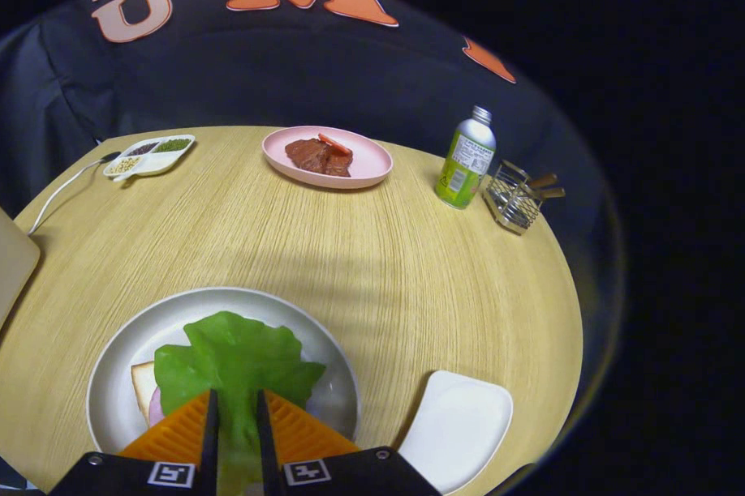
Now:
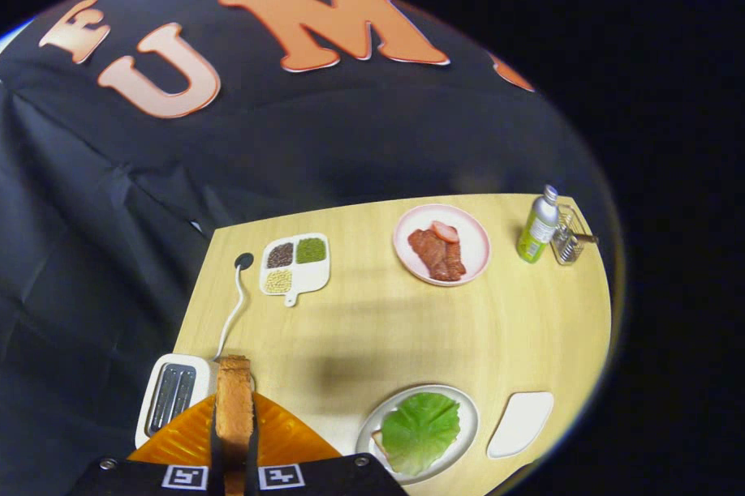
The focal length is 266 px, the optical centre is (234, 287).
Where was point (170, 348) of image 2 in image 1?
hidden
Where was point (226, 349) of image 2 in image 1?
[41, 227]
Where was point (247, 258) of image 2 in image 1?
[114, 155]
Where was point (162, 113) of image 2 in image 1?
[115, 39]
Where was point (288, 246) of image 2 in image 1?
[154, 144]
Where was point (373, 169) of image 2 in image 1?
[282, 99]
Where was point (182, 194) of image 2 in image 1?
[97, 109]
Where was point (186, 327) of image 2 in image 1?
[24, 212]
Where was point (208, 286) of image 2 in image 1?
[65, 179]
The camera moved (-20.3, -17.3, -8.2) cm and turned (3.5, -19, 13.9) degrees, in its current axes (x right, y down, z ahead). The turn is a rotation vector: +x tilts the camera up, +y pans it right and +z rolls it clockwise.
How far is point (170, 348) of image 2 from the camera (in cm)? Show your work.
In image 1: hidden, so can't triangulate
Depth ≈ 103.6 cm
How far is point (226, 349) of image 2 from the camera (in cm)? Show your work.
In image 1: (41, 227)
Lens distortion: too large to triangulate
Depth ≈ 55.9 cm
